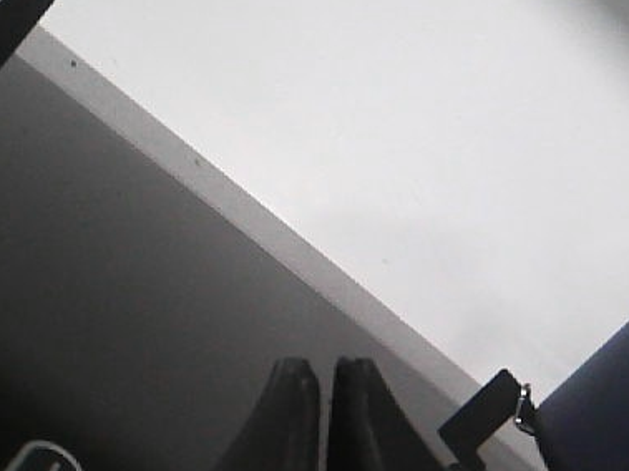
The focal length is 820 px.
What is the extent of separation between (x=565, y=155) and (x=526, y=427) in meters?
0.251

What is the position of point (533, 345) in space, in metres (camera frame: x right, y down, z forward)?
(0.168, 0.084, 0.632)

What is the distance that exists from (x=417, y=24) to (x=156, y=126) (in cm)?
18.9

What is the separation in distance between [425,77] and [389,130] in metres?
0.045

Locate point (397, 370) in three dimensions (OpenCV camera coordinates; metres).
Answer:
(0.052, 0.084, 0.515)

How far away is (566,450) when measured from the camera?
1.129 ft

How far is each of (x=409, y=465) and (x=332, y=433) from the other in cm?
1.9

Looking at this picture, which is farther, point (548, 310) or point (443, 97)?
point (548, 310)

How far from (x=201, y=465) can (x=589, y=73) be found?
0.402m

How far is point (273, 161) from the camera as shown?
57.7cm

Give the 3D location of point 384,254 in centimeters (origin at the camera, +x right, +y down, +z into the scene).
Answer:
(5.2, 1.4, 60.4)

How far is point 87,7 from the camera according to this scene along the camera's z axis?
21.13 inches

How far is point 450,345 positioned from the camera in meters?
0.632

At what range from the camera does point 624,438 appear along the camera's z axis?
325 millimetres

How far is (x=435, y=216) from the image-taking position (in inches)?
23.41

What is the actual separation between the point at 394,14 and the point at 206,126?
15.0 cm

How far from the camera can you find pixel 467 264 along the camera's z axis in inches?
23.94

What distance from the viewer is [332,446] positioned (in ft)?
0.337

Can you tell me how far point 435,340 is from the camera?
0.630 meters

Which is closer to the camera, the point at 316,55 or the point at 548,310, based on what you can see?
the point at 316,55
